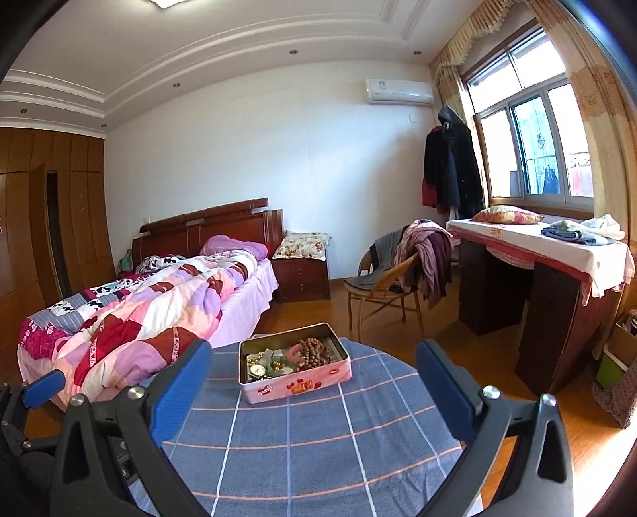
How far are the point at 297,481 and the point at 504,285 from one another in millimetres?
1672

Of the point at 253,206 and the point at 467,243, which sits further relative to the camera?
the point at 253,206

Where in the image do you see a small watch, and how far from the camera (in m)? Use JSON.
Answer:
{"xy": [258, 370], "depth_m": 0.428}

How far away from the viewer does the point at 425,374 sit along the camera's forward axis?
96mm

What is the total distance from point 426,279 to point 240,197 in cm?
216.4

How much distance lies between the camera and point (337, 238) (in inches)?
103.67

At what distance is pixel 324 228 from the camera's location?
261.5cm

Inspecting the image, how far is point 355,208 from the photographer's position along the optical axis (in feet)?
8.367

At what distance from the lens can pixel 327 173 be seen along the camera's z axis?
2.477 m

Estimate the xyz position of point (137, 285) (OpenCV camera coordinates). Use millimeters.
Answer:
(-1274, 101, 1460)

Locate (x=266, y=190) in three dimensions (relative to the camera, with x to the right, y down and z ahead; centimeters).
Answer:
(-49.1, -89.1, 254.4)

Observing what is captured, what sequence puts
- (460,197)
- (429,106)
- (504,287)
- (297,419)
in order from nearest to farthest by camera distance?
1. (297,419)
2. (504,287)
3. (460,197)
4. (429,106)

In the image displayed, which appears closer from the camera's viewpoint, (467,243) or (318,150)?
(467,243)

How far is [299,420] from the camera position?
331 millimetres

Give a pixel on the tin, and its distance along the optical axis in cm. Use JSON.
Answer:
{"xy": [303, 386], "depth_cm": 39.0}

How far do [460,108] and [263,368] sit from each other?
297.4 cm

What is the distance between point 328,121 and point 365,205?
1.052 m

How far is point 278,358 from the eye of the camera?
1.542ft

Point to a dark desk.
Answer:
(557,302)

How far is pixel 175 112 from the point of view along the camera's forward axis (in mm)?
2340
